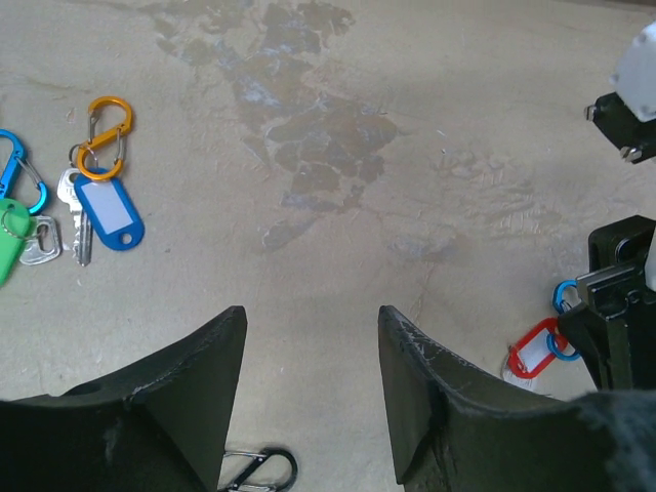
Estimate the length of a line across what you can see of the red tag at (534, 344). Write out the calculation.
Actual span ≈ 2.3 cm
Opposite edges: (525, 335), (550, 362)
Apparent span = √((550 − 525)² + (362 − 335)²) = 37 px
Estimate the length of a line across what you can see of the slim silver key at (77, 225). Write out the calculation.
Actual span ≈ 5.1 cm
Opposite edges: (65, 171), (87, 263)
Apparent span = √((87 − 65)² + (263 − 171)²) = 95 px
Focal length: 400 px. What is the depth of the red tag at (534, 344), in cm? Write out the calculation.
Distance = focal length × actual span / apparent span = 400 × 2.3 / 37 = 24.9 cm
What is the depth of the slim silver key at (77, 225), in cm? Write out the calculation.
Distance = focal length × actual span / apparent span = 400 × 5.1 / 95 = 21.5 cm
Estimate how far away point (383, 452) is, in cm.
22.0
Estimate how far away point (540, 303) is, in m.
0.256
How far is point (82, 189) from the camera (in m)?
0.211
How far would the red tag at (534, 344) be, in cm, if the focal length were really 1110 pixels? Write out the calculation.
Distance = focal length × actual span / apparent span = 1110 × 2.3 / 37 = 69.0 cm
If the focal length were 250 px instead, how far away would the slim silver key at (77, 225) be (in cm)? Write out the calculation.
Distance = focal length × actual span / apparent span = 250 × 5.1 / 95 = 13.4 cm
